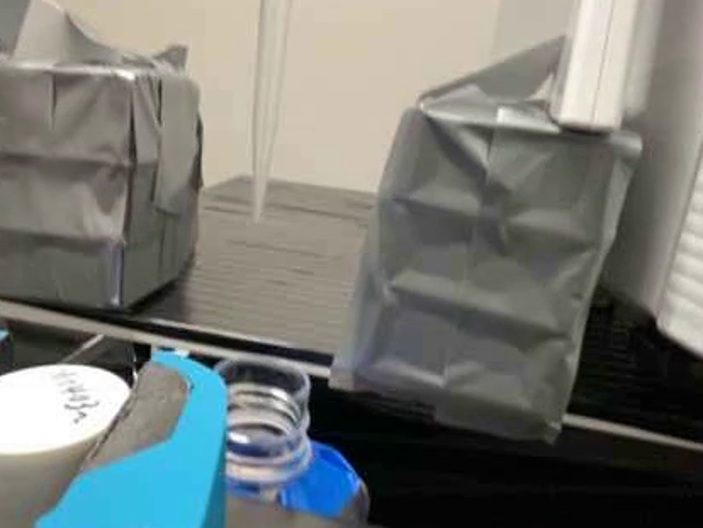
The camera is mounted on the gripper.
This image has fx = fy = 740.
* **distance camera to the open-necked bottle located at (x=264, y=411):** 0.25 m
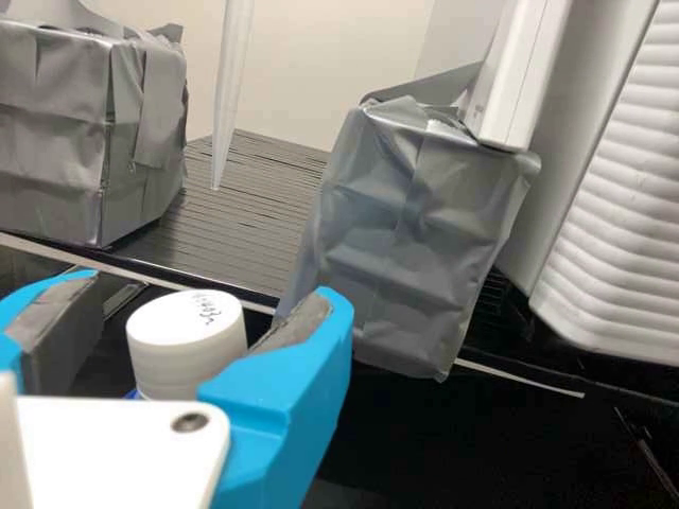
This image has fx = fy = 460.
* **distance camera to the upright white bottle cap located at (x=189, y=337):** 0.15 m
